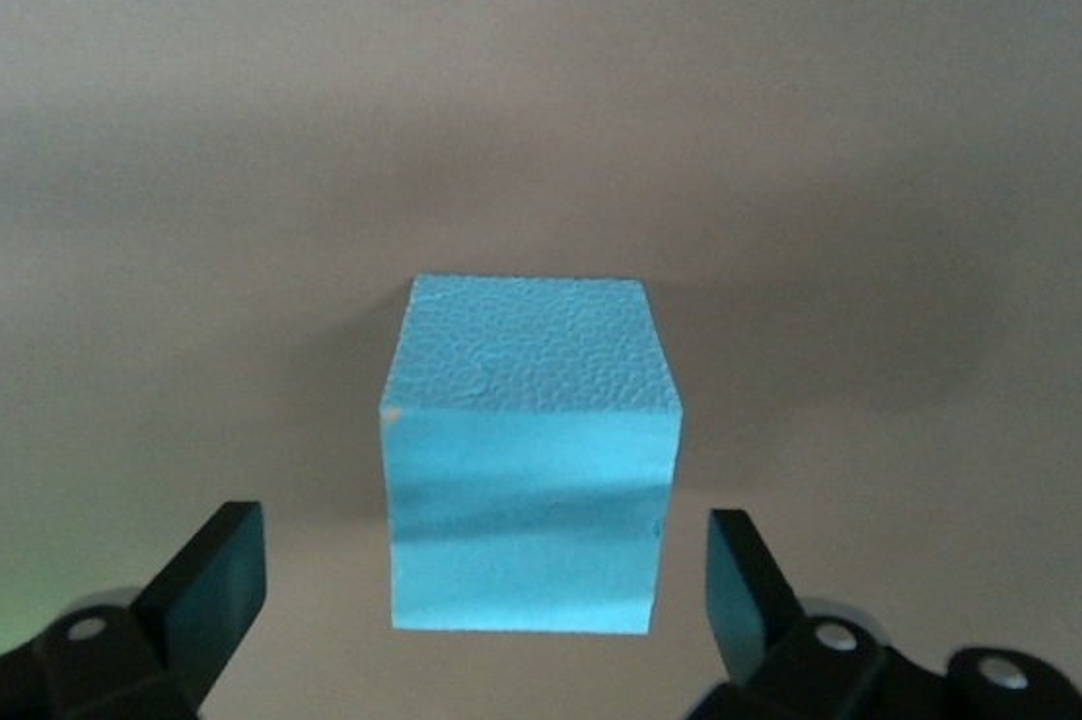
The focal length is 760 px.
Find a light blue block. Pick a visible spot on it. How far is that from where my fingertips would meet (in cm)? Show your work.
Where the fingertips would meet: at (486, 546), depth: about 16.4 cm
Light blue block: at (530, 409), depth: about 14.1 cm
Ahead = object depth - fingertip depth = 14.1 - 16.4 = -2.3 cm
Right of the fingertips: about 1.0 cm
Down from the fingertips: about -3.4 cm
Total distance = sqrt(ahead^2 + right^2 + down^2) = sqrt((-2.3)^2 + 1.0^2 + (-3.4)^2) = 4.2 cm
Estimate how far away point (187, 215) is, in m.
0.187
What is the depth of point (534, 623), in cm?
16.1
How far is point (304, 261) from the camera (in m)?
0.193
